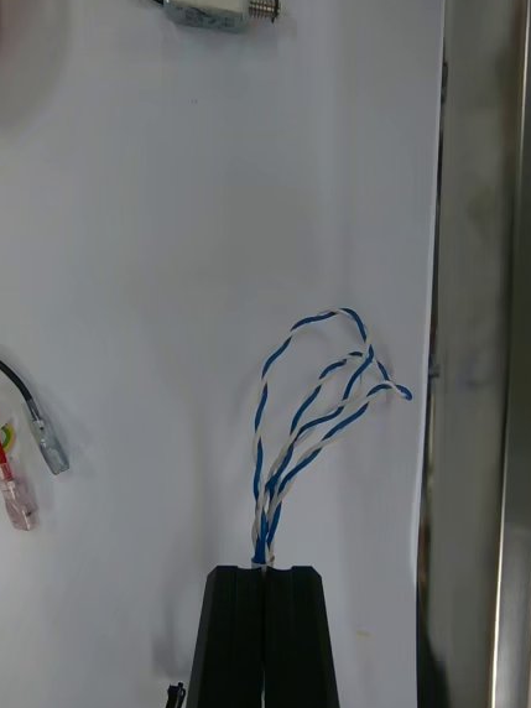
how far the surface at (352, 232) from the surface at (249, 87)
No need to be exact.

0.05 meters

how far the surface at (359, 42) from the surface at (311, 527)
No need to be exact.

0.14 meters

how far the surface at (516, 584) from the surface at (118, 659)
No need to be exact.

0.12 meters

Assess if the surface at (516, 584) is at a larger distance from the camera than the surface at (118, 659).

no

